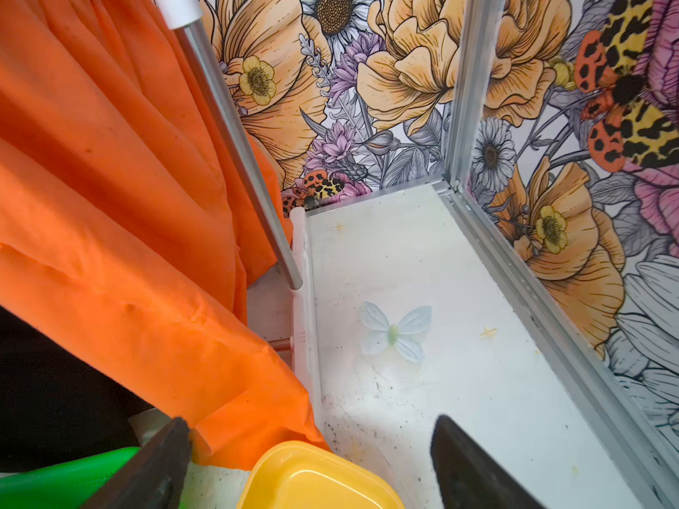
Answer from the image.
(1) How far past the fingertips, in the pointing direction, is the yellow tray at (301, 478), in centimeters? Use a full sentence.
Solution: The forward offset of the yellow tray at (301, 478) from the gripper's fingertips along the tool axis is 13.0 centimeters.
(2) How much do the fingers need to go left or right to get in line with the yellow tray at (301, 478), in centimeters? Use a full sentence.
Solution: Seen from the wrist camera, the yellow tray at (301, 478) is offset from the fingertips by 1.1 centimeters to the left.
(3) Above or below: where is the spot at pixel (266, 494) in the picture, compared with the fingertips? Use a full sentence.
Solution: In the picture, the spot at pixel (266, 494) is below the fingertips.
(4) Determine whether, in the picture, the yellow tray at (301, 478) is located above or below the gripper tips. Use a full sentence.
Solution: In the picture, the yellow tray at (301, 478) is below the gripper tips.
